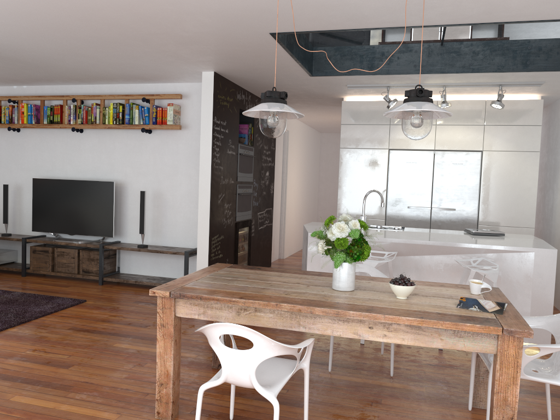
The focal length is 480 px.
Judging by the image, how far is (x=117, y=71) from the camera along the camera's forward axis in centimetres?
541

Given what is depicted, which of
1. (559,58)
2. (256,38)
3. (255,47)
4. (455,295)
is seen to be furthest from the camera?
(559,58)

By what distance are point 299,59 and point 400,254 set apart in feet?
6.81

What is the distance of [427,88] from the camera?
571 centimetres

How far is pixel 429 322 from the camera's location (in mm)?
2245

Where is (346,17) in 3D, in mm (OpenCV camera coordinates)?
(466, -1341, 3373)

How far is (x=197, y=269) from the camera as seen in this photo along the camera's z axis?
5.39m

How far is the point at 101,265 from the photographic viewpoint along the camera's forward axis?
5906 millimetres

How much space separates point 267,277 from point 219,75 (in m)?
3.03

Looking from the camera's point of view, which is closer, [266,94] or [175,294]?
[175,294]

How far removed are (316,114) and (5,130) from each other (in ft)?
15.3

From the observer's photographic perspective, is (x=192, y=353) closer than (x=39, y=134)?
Yes

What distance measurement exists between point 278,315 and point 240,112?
4299mm

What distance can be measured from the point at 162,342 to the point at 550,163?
5646 mm

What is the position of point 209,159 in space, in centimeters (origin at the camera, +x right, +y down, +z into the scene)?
(-77, -55, 529)

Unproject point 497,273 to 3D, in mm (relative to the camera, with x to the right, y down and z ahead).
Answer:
(1757, 509, 3909)

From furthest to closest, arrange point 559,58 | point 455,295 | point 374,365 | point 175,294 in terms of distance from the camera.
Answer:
point 559,58, point 374,365, point 455,295, point 175,294

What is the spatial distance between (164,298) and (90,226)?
3.93 metres

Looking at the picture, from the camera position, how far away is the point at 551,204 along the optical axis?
611cm

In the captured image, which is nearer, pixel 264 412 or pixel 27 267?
pixel 264 412

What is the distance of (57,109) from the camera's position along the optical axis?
20.4 ft

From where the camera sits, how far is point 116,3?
3.28m

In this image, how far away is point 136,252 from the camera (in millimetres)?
6201
